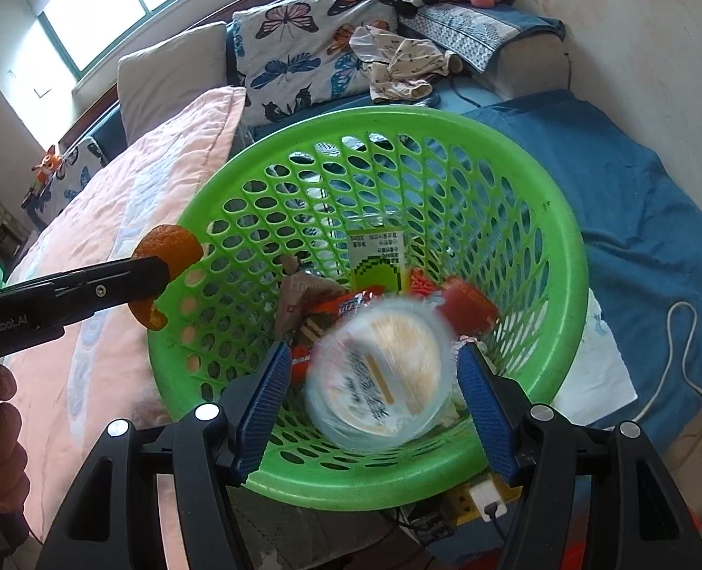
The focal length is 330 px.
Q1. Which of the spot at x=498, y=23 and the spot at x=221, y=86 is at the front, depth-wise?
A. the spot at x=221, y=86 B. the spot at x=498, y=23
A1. B

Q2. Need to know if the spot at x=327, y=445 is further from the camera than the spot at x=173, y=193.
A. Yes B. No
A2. B

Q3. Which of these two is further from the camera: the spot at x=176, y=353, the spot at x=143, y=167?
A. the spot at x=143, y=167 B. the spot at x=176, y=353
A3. A

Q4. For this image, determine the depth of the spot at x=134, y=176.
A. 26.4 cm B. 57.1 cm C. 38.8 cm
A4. C

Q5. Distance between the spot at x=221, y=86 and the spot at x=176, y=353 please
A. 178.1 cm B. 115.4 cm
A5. B

